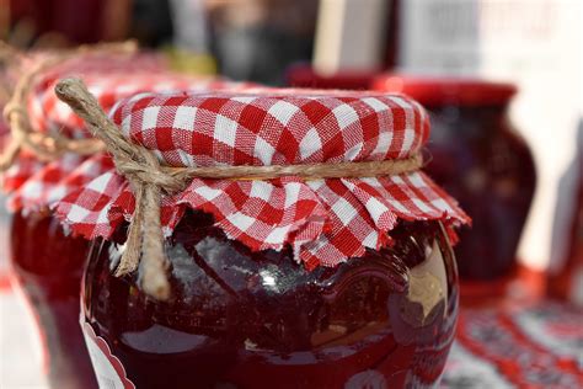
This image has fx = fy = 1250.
Q1. Need to know how long the blurred jar lid @ <447, 90> is before moving on. Use a full sentence.
A1. Judging from the image, the blurred jar lid @ <447, 90> is about 6.3 cm long.

Q2. Is the red and white checkered cloth @ <261, 144> farther from the camera than the blurred jar lid @ <447, 90>, or is it the other way around? Use a full sentence.
A2. Between the red and white checkered cloth @ <261, 144> and the blurred jar lid @ <447, 90>, the object deeper in the scene is the blurred jar lid.

Q3. nearer the camera? the blurred jar @ <476, 169> or the twine @ <178, 180>
Use a full sentence.
A3. Measured from the camera, the closer of the blurred jar @ <476, 169> and the twine @ <178, 180> is the twine.

Q4. In the real world, how long is the blurred jar @ <476, 169>? Use a full sentence.
A4. In the real world, the longest dimension of the blurred jar @ <476, 169> is about 9.6 cm.

